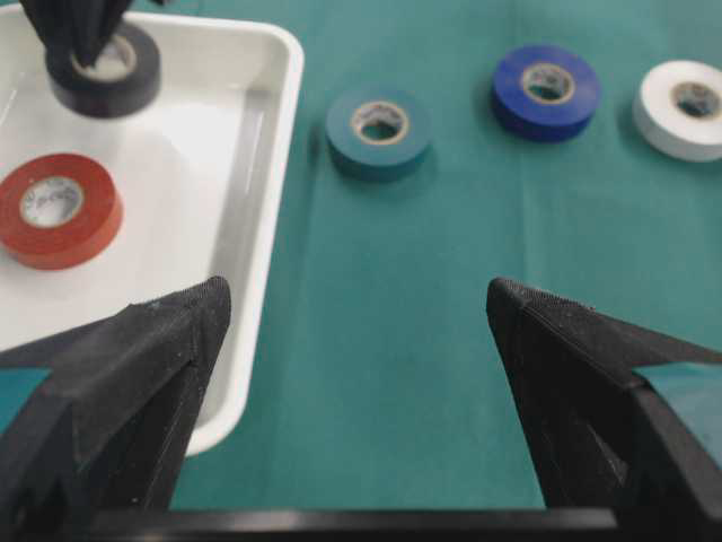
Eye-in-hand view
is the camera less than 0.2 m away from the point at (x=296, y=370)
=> No.
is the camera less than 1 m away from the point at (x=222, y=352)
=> Yes.
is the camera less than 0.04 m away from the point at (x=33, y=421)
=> No.
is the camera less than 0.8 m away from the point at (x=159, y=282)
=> Yes.
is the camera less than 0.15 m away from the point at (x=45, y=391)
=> Yes.
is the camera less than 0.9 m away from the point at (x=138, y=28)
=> Yes.
